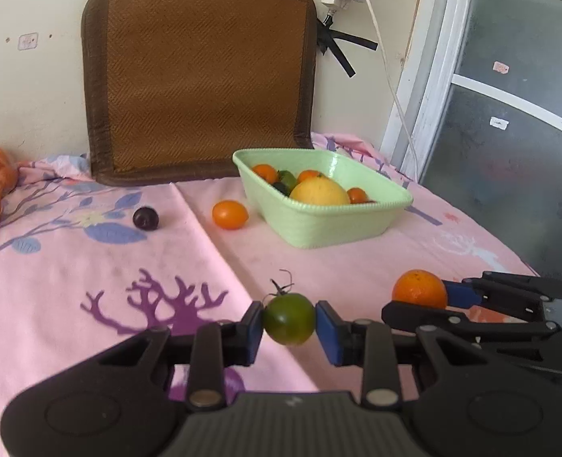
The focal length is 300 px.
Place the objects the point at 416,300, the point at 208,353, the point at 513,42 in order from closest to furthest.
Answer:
the point at 208,353, the point at 416,300, the point at 513,42

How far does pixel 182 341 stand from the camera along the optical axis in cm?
9.6

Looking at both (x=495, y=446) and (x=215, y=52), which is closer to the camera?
(x=495, y=446)

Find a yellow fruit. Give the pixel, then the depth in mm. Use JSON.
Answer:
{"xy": [319, 191], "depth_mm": 278}

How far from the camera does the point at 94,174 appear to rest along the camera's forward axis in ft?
1.248

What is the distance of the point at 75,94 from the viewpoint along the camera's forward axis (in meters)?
0.339

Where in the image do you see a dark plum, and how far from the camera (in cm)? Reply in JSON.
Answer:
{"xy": [146, 218], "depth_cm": 26.6}

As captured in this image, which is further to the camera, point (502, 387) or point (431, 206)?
point (431, 206)

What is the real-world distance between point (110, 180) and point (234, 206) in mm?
207

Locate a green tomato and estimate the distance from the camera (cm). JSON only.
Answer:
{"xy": [287, 318], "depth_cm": 14.2}

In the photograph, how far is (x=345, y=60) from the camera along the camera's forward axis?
1.745ft

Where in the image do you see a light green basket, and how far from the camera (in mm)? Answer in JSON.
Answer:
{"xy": [350, 220], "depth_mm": 280}

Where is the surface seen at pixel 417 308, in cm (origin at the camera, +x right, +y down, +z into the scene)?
(8.0, 4.6, 15.8)

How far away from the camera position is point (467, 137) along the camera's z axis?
525 mm

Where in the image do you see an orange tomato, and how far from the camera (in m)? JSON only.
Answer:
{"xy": [230, 215], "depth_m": 0.289}

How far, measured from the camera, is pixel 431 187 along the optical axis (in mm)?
634

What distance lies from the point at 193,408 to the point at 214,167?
0.408 metres

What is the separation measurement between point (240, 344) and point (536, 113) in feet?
2.016

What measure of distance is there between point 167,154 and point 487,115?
1.992 feet

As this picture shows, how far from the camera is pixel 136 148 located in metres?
0.422

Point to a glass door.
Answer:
[527,123]

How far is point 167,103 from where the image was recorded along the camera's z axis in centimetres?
40.9

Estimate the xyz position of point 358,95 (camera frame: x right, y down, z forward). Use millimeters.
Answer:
(168, -295, 598)
